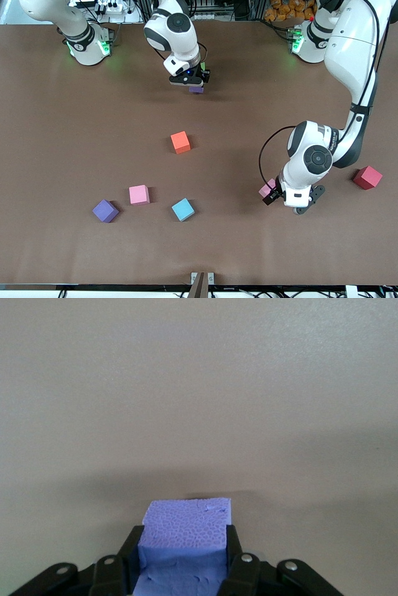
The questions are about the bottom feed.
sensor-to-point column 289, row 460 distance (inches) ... 7.8
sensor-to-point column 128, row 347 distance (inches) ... 7.8
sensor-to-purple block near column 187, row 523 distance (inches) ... 5.8
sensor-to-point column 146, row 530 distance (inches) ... 5.7
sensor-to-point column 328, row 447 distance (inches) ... 7.7
